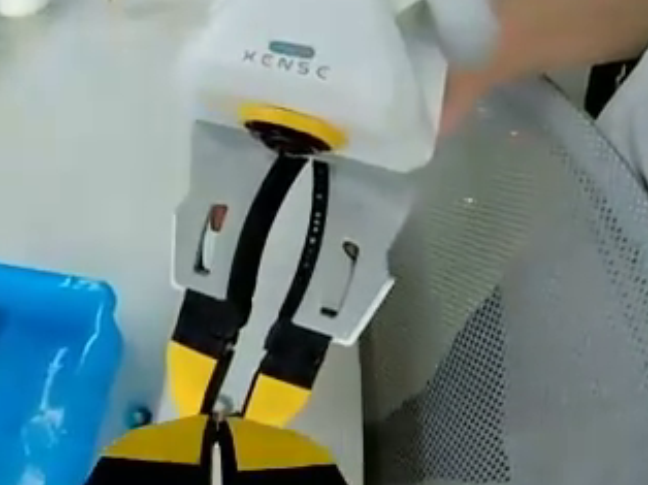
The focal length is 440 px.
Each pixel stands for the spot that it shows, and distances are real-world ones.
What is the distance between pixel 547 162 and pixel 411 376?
5.78 inches

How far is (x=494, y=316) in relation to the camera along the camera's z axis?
22.7cm

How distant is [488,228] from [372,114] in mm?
176

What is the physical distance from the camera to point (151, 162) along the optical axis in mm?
345

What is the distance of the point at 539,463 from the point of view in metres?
0.177

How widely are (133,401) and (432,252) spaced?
202 millimetres

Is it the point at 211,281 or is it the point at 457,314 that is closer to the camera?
the point at 211,281

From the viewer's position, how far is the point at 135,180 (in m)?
0.330

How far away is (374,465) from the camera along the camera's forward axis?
9.64 inches

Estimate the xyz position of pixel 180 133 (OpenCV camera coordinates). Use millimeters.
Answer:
(-129, -100, 372)

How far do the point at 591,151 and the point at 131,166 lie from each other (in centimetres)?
33.9

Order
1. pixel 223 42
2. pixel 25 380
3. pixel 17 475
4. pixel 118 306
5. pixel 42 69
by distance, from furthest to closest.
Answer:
pixel 42 69
pixel 118 306
pixel 25 380
pixel 17 475
pixel 223 42

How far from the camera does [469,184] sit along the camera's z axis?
26.0 cm

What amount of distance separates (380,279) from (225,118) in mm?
82

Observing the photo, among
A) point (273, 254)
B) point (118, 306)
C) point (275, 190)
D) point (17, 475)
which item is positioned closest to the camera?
point (275, 190)

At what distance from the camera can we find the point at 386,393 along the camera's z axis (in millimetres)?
264

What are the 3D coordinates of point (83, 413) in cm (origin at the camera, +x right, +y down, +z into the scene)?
(-12.0, 9.4, 19.0)

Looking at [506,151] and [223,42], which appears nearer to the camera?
[223,42]

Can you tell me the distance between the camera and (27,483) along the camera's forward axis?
178 millimetres

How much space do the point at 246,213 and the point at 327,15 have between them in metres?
0.084

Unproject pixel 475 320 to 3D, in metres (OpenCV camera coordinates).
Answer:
(0.088, 0.045, 0.236)

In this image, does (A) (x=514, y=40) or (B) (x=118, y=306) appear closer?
(A) (x=514, y=40)

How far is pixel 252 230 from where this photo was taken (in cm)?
15.5
